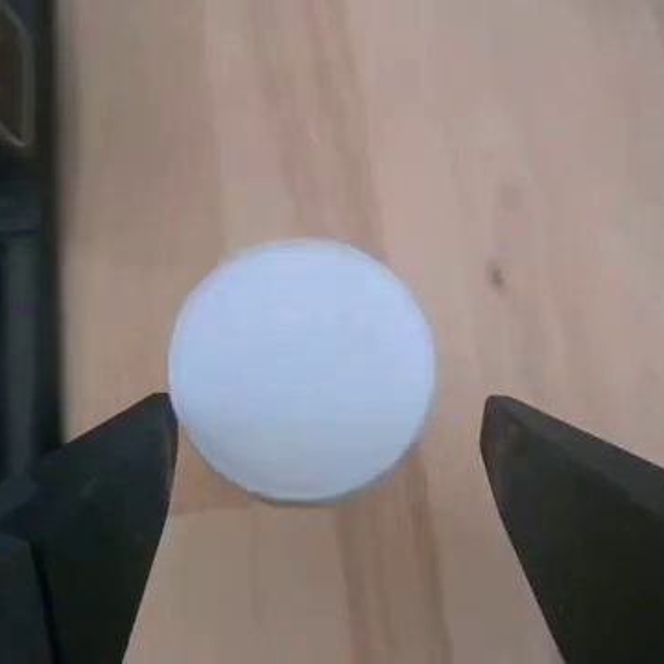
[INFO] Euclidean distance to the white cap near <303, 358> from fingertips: 1.6 centimetres
